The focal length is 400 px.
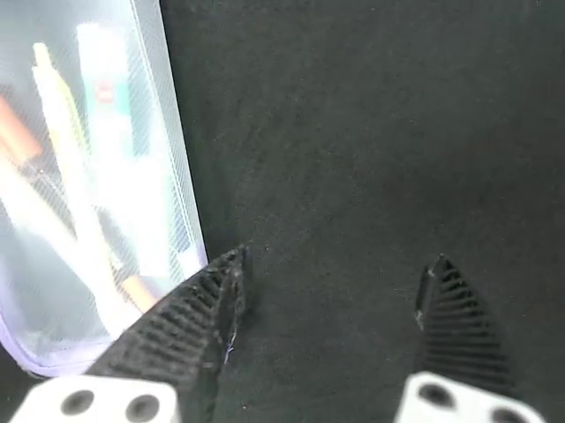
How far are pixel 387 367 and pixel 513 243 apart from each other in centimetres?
10.2

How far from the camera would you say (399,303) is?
230 millimetres

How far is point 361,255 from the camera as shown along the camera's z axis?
22.4 cm

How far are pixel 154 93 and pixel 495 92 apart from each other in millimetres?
171

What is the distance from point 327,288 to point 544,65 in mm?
161

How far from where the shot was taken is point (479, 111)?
0.20 metres

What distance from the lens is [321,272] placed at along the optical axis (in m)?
0.23

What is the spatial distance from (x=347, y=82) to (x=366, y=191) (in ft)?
0.19

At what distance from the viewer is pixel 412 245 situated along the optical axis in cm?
22.3

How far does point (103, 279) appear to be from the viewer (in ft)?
0.73

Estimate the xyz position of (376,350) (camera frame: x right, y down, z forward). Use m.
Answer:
(0.052, 0.083, 0.239)

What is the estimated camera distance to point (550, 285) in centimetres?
22.5

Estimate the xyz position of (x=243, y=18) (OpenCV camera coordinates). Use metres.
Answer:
(-0.022, -0.094, 0.193)

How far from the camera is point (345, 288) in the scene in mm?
228

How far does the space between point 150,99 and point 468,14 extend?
6.33 inches

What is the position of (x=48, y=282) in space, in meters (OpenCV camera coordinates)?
(-0.134, 0.039, 0.221)

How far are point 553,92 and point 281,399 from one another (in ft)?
0.75

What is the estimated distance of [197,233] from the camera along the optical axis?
0.21 metres
